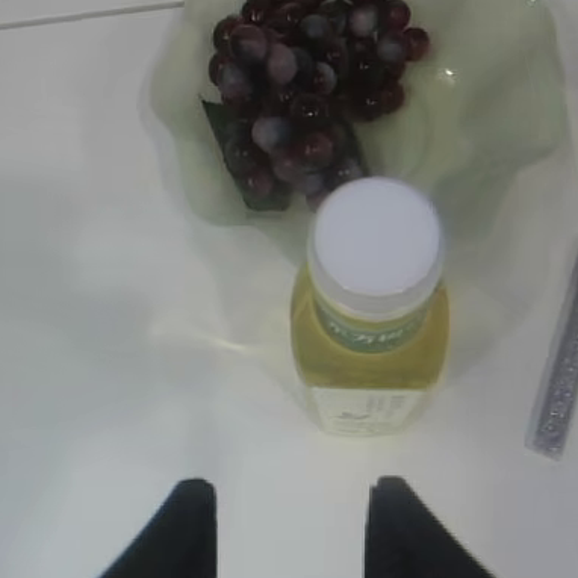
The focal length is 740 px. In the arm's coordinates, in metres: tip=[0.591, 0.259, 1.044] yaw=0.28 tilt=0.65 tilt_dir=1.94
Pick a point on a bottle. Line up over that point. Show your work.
Bottle: pixel (371, 309)
Going straight down, the gripper lands at: (318, 544)
Gap right in the picture ≈ 0.020 m
Gap up in the picture ≈ 0.065 m
Picture right, in the arm's axes = (cos(yaw), sin(yaw)) = (cos(0.28), sin(0.28)) = (0.961, 0.276)
Picture up, in the arm's axes = (-sin(yaw), cos(yaw)) = (-0.276, 0.961)
Move = gap right · picture right + gap up · picture up = 0.020 · (0.961, 0.276) + 0.065 · (-0.276, 0.961) = (0.001, 0.068) m
Goal = tip + move = (0.591, 0.259) + (0.001, 0.068) = (0.592, 0.327) m
Distance to move = √(0.001² + 0.068²) = 0.068 m
Lined up before the move (within 0.02 m)? 0.068 ≥ 0.02, so no
